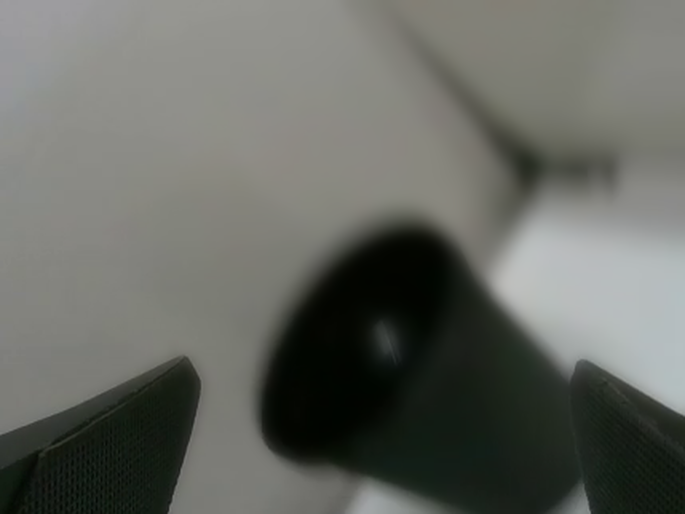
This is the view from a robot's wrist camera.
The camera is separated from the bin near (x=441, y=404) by forty-five centimetres.
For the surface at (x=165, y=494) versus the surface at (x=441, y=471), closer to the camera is the surface at (x=165, y=494).
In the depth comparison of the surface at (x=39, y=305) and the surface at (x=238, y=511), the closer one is the surface at (x=39, y=305).
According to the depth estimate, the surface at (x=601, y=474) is twelve centimetres from the camera.
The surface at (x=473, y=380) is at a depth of forty-seven centimetres.
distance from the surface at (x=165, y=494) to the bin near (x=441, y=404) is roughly thirty-four centimetres
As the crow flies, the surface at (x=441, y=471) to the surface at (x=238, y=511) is forty-two centimetres.
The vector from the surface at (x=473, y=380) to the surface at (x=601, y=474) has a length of thirty-six centimetres.
